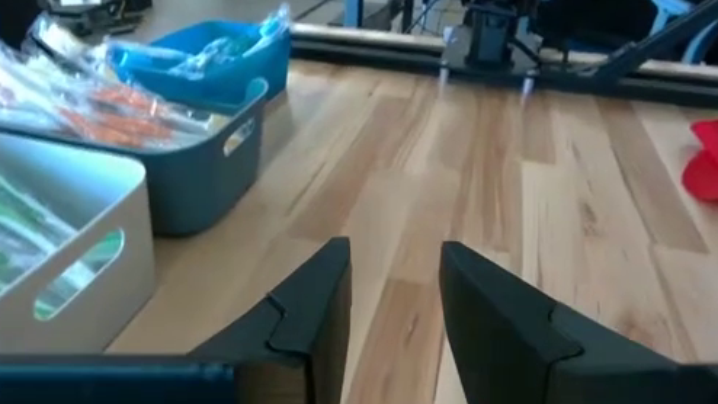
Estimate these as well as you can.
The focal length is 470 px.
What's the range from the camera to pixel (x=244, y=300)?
The depth is 298 millimeters.
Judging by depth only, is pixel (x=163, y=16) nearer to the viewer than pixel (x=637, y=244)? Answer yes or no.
No.
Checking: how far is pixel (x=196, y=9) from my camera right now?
It's roughly 4040 millimeters from the lens.
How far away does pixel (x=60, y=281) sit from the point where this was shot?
Its depth is about 229 millimeters.
